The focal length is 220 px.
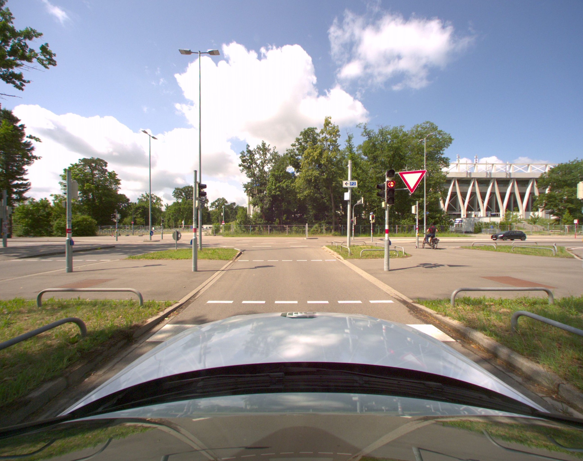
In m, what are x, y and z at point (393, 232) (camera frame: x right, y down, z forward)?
(17.37, 0.60, 38.69)

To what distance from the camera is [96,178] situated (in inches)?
2573

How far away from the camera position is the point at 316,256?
11486 mm

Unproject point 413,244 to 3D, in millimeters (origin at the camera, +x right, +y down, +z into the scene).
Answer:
(10868, 1418, 20137)

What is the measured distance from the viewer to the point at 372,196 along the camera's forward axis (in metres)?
44.5

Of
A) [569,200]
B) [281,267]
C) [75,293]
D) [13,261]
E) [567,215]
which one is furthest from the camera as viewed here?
[569,200]

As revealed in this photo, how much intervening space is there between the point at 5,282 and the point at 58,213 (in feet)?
162

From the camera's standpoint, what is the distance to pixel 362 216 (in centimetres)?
4802

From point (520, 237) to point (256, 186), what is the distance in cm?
4306

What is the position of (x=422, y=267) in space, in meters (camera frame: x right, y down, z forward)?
(4.68, 1.39, 8.06)

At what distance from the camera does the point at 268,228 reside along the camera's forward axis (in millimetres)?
41511

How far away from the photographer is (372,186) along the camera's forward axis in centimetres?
5336

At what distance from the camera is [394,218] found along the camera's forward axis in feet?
151

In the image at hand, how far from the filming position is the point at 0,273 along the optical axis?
761 centimetres

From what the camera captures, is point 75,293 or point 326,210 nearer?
point 75,293

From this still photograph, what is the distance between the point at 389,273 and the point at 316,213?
122 ft

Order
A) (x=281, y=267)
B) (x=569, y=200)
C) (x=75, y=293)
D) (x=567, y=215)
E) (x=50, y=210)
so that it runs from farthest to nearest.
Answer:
(x=569, y=200) → (x=567, y=215) → (x=50, y=210) → (x=281, y=267) → (x=75, y=293)

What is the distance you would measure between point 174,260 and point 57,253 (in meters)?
8.39

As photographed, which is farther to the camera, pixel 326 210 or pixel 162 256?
pixel 326 210

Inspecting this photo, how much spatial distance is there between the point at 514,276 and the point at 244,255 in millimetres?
10936

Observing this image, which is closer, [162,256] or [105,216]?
[162,256]

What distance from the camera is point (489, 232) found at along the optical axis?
4803 cm

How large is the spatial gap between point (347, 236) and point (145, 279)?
114 feet
